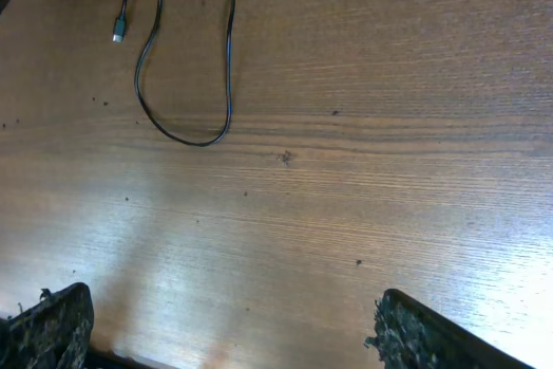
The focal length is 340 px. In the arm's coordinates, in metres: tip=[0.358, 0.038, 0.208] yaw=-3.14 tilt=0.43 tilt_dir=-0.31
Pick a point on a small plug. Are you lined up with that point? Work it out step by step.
Small plug: pixel (120, 21)
Spot straight below the gripper: (343, 149)
Error right in the image ≈ -0.218 m
Error up in the image ≈ 0.107 m
Image right, in the arm's axes = (cos(yaw), sin(yaw)) = (cos(-3.14), sin(-3.14)) = (-1.000, -0.002)
Image up, in the arm's axes = (-sin(yaw), cos(yaw)) = (0.002, -1.000)
Move = error right * image right + error up * image up = -0.218 * (-1.000, -0.002) + 0.107 * (0.002, -1.000) = (0.218, -0.107) m
Target = tip + move = (0.358, 0.038) + (0.218, -0.107) = (0.576, -0.069) m
Distance to move = sqrt(0.218^2 + (-0.107)^2) = 0.243 m
Lined up (within 0.02 m)? 0.243 >= 0.02, so no
